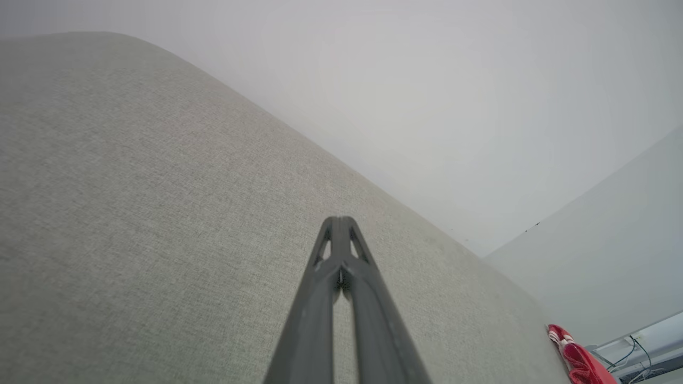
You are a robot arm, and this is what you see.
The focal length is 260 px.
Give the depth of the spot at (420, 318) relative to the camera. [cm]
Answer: Roughly 25.9 centimeters.
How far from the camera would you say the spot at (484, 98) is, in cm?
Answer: Its depth is about 52.1 centimeters.
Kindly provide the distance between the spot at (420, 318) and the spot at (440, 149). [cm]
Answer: Best guess: 42.3 centimeters.
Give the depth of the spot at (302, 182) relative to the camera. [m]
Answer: I'd estimate 0.308 meters.
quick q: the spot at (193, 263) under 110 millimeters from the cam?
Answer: no
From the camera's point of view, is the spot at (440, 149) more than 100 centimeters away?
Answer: no
